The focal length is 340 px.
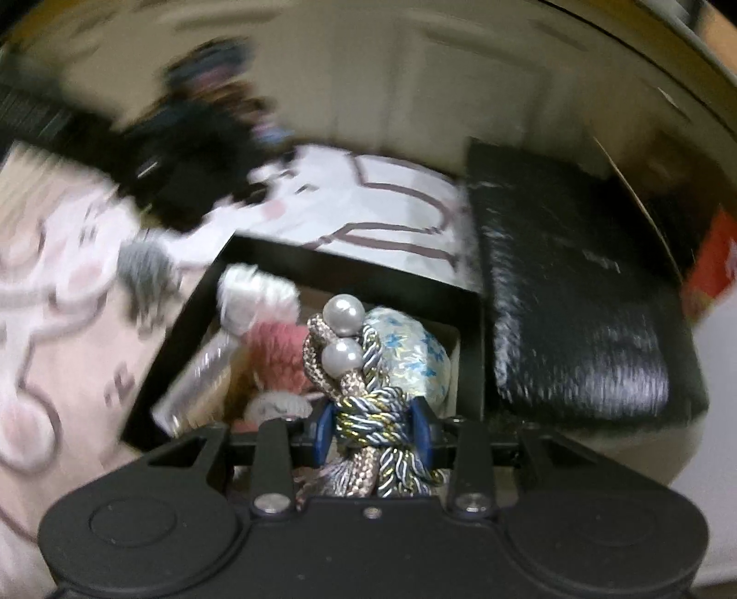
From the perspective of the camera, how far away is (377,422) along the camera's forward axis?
0.395 ft

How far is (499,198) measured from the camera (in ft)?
1.017

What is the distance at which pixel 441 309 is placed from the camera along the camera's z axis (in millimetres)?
269

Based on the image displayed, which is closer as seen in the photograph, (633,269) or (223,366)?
(223,366)

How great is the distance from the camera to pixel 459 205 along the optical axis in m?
0.379

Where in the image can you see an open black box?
(470, 369)

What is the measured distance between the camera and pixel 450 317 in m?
0.273

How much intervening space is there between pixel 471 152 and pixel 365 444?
0.371m

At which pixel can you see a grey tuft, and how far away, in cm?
(143, 267), 23.2 cm

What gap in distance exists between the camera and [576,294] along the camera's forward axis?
0.246m

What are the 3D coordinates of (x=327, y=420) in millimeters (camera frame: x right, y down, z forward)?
(-16, 34, 111)

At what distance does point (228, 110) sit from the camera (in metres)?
0.102

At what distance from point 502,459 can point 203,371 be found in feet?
0.572

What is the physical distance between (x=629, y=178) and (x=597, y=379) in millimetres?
385

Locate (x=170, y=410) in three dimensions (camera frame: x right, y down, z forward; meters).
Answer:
(-0.119, 0.053, 0.167)

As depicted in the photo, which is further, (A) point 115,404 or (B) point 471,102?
(B) point 471,102

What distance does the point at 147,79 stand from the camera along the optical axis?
0.354 metres

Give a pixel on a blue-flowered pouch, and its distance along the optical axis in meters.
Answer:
[415, 355], 0.245 meters

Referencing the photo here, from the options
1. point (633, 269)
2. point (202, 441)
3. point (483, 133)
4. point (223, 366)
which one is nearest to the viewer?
point (202, 441)

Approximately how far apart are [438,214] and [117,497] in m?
0.417
